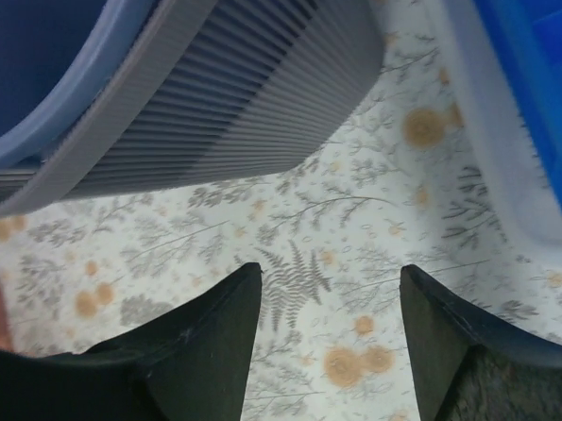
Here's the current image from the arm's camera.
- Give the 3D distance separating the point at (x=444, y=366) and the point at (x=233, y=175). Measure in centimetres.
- 26.1 cm
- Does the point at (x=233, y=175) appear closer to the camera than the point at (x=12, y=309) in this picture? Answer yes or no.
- Yes
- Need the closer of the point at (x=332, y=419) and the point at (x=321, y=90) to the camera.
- The point at (x=321, y=90)
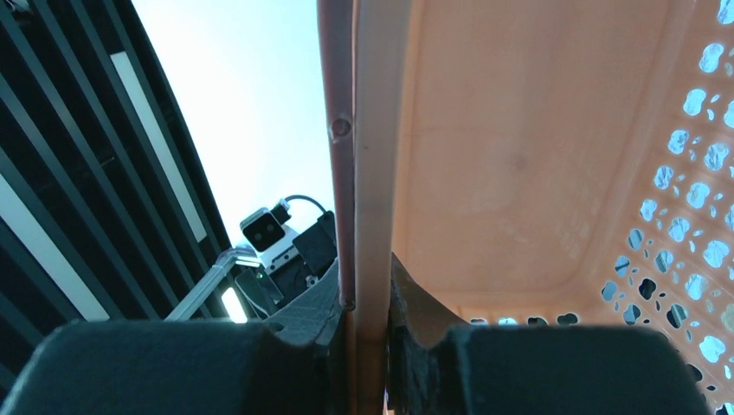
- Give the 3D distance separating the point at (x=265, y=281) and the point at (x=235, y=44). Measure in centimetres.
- 51.2 cm
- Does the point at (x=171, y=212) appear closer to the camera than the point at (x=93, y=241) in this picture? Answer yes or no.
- No
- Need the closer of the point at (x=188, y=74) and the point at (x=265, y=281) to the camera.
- The point at (x=265, y=281)
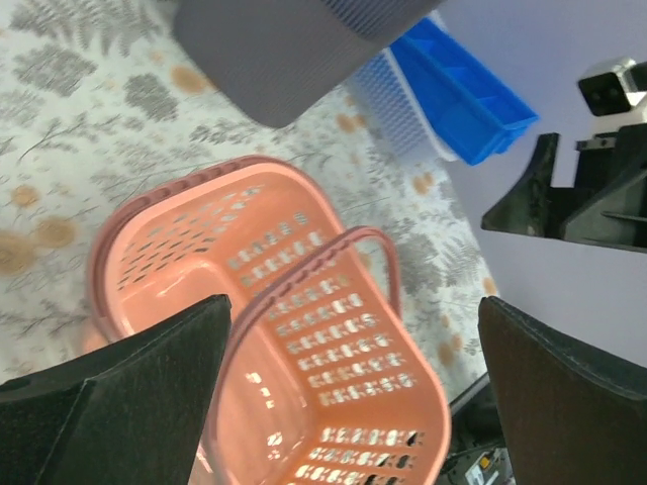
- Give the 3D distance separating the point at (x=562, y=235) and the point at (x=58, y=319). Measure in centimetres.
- 40.2 cm
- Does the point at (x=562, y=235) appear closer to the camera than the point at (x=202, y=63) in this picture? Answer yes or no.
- Yes
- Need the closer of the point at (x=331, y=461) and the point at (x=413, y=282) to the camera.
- The point at (x=331, y=461)
